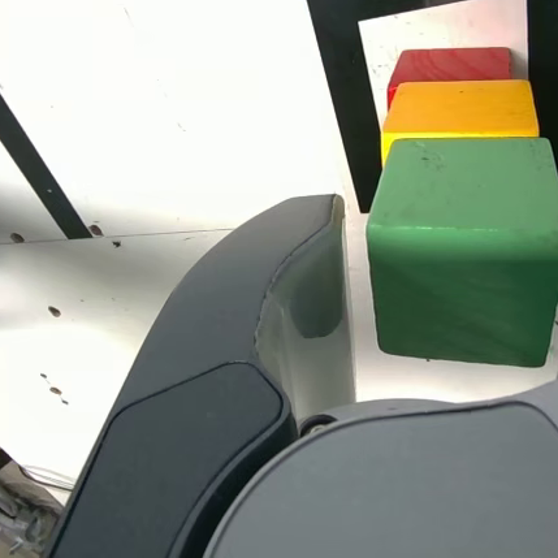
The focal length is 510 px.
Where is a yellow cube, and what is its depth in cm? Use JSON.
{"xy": [427, 109], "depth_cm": 14.4}
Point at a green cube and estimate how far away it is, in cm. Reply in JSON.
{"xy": [467, 223], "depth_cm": 9.9}
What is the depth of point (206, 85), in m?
0.226
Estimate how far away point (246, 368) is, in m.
0.074
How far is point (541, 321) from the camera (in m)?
0.104
